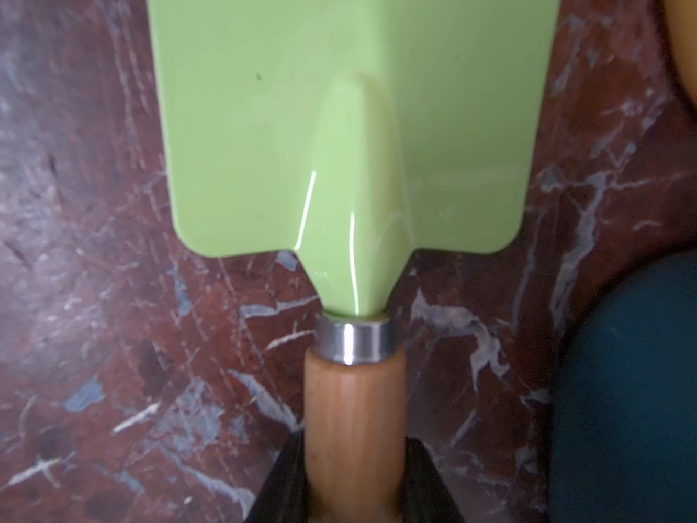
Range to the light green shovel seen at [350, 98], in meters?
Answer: approximately 0.064 meters
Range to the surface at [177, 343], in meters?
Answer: approximately 0.080 meters
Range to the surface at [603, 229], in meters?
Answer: approximately 0.103 meters
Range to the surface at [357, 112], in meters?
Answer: approximately 0.064 meters
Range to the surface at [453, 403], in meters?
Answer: approximately 0.109 meters
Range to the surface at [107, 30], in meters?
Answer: approximately 0.060 meters
